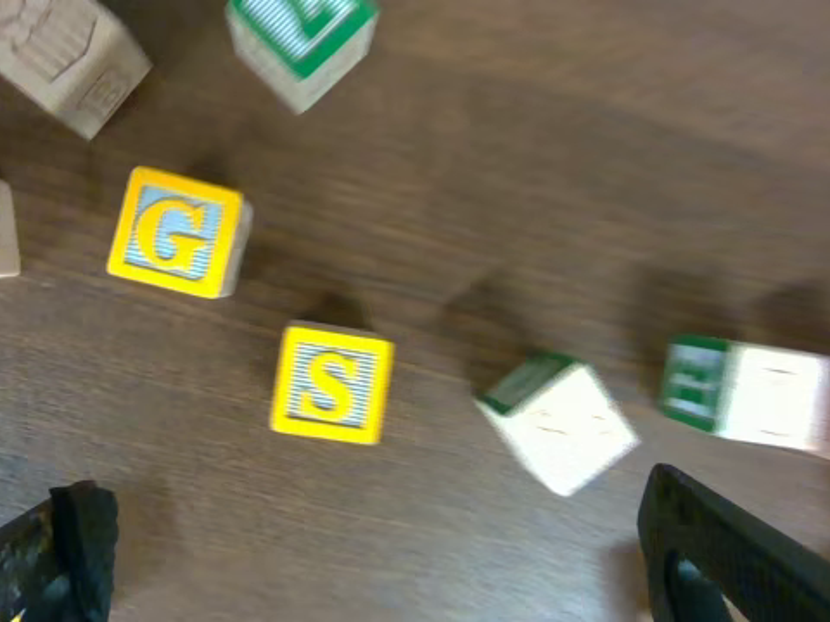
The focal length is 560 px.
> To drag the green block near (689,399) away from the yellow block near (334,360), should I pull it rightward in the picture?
Yes
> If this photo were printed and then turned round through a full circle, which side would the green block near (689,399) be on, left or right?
Right
